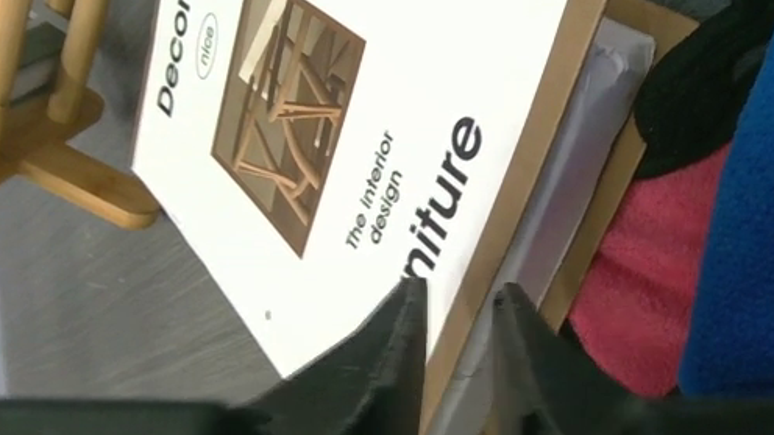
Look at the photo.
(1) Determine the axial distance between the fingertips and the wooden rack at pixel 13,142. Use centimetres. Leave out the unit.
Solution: 17.4
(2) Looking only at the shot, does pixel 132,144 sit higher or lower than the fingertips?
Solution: higher
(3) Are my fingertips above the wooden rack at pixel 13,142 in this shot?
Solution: no
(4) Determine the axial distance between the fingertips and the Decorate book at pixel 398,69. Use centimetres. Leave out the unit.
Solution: 6.4
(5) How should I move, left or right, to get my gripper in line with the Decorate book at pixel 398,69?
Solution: left
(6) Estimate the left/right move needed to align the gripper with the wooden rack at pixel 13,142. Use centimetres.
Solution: left 23.8
